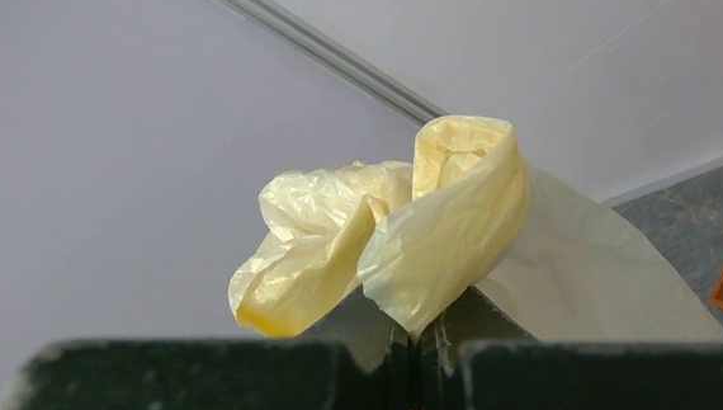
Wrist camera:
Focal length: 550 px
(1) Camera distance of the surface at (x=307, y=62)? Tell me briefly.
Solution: Estimated at 829 millimeters.
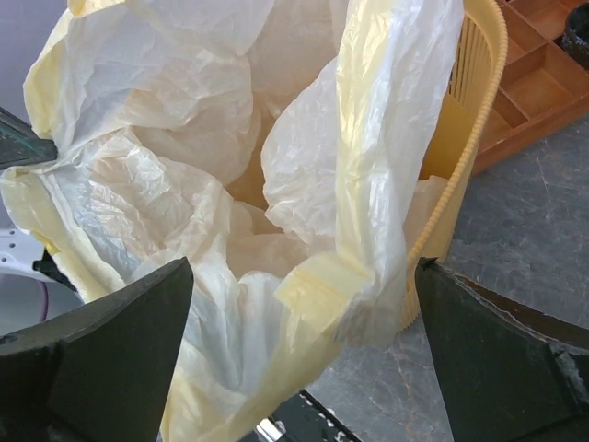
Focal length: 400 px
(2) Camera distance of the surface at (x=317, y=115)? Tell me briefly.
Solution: Estimated at 236 millimeters.
